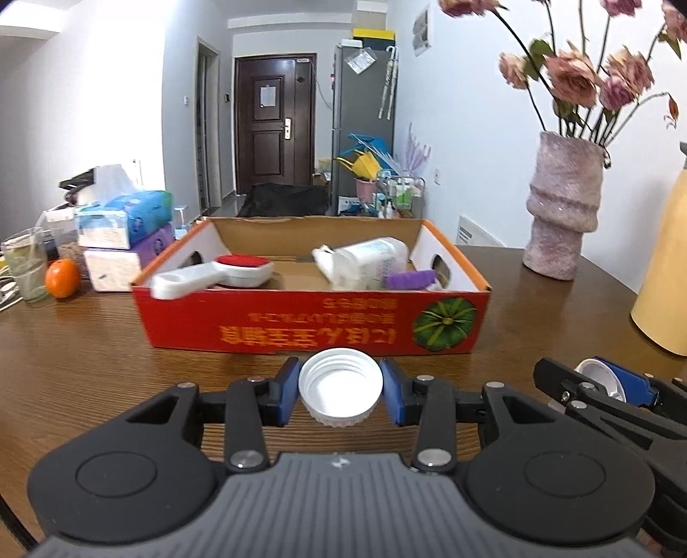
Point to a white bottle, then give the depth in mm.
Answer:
(369, 262), 347 mm

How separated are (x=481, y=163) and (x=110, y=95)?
286.5 cm

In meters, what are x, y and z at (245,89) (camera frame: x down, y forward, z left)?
(-2.805, 3.798, 1.377)

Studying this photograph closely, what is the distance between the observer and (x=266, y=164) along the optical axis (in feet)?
14.251

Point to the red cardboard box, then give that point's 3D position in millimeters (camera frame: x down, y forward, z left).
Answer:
[309, 322], at (30, 268, 27)

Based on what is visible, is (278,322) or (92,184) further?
(92,184)

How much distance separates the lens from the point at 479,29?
38.74 inches

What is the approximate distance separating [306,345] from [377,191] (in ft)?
7.295

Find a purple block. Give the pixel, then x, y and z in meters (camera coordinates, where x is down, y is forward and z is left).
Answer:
[412,279], at (-0.007, 0.334, -0.074)

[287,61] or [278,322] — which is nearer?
[278,322]

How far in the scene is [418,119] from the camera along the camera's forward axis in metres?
2.009

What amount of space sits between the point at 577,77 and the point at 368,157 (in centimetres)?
237.3

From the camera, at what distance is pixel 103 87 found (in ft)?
5.844

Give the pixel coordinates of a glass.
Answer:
[26,268]

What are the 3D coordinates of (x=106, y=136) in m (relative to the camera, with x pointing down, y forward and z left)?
(-1.297, 1.996, 2.039)

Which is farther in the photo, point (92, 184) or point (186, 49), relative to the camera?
point (186, 49)

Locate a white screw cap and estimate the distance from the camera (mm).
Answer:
(340,387), 137 mm

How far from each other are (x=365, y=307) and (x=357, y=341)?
1.45 inches

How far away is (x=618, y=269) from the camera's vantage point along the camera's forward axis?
539mm

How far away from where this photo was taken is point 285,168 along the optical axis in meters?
4.393

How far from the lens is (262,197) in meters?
1.679

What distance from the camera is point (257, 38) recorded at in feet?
11.123
